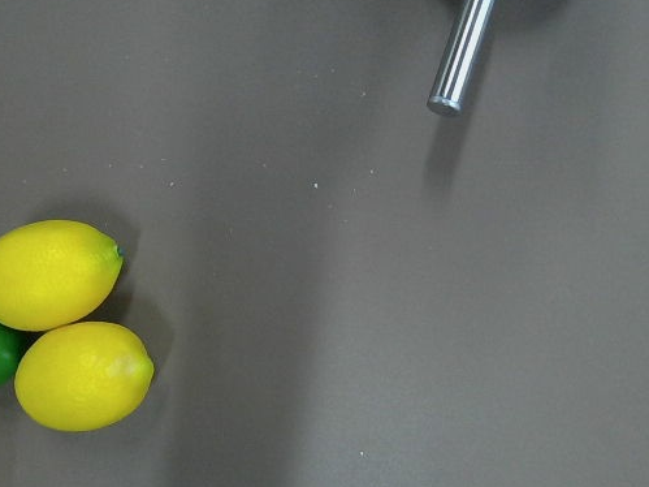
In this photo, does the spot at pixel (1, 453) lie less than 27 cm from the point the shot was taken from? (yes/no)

no

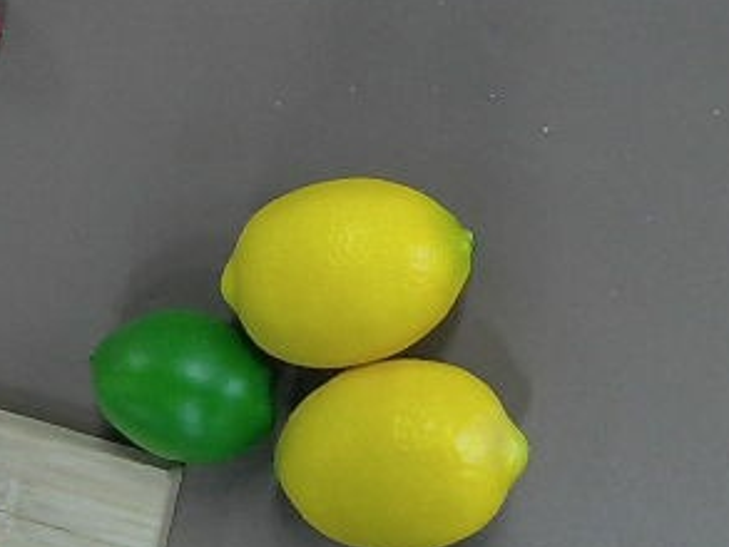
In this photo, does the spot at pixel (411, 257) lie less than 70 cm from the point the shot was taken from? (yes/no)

yes

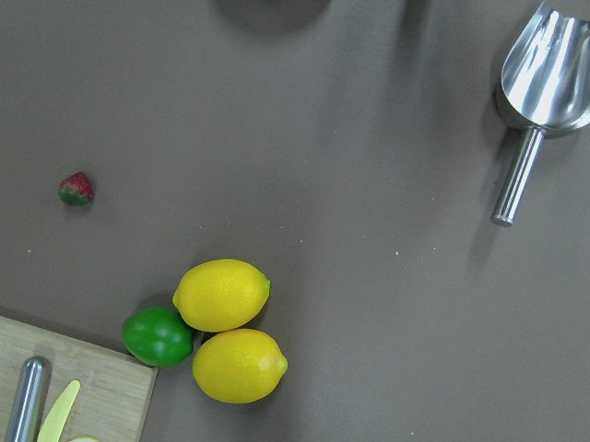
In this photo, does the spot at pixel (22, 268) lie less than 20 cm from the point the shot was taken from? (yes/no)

no

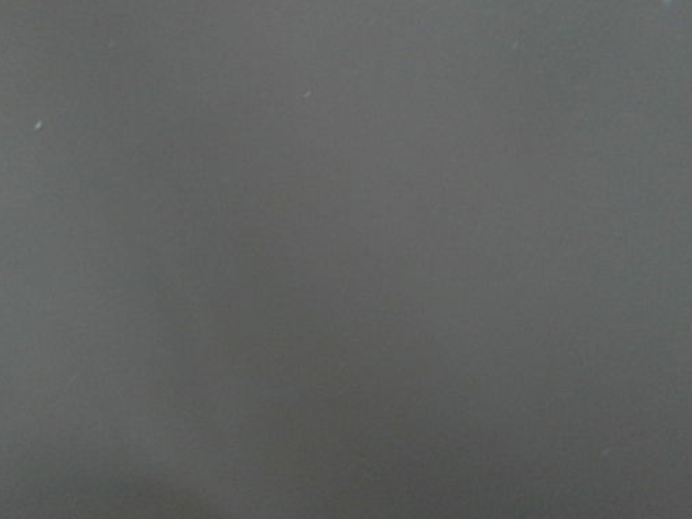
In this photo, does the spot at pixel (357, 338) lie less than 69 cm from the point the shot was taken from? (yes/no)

yes

